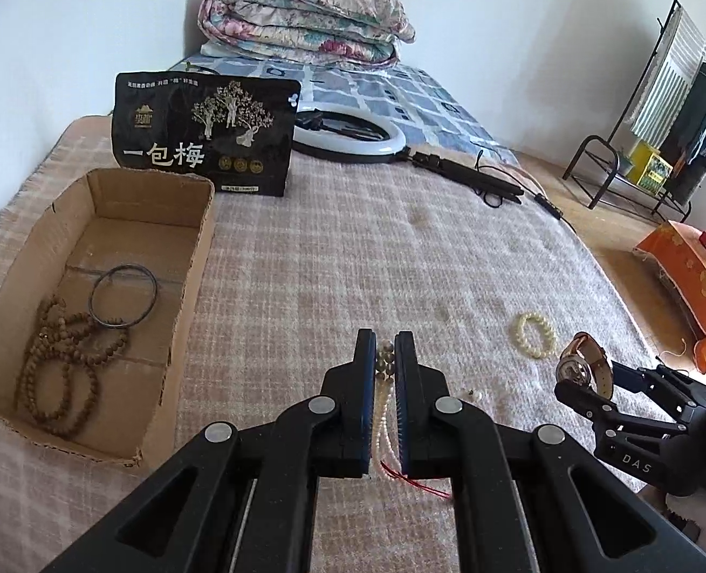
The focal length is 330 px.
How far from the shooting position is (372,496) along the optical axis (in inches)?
8.00

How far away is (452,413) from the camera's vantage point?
7.7 cm

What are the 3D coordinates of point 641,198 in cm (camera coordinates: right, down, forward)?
(244.8, -69.5, 196.4)

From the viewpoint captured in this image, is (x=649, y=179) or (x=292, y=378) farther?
(x=649, y=179)

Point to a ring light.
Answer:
(350, 135)

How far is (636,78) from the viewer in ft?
4.28

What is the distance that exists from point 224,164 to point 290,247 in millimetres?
133

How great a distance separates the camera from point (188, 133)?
1.056ft

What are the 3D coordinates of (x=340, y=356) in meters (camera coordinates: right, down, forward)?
(-0.011, 0.059, 0.274)

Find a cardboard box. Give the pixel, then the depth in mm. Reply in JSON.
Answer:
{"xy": [195, 259], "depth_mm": 236}

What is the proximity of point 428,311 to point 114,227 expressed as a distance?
0.35 metres

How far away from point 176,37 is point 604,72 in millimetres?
2342

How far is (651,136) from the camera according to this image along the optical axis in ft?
4.20

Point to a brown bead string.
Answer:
[65,363]

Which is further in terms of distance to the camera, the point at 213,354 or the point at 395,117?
the point at 395,117

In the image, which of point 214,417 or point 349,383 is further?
point 214,417

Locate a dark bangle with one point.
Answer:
(123,302)

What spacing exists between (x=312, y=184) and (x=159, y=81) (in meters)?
0.25

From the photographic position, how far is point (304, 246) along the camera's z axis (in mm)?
350

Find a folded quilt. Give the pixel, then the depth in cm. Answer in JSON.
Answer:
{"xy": [301, 17], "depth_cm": 80.8}

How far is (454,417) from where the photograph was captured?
7.6 cm

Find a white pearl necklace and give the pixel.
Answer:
(385, 418)

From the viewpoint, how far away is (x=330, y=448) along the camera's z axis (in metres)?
0.07
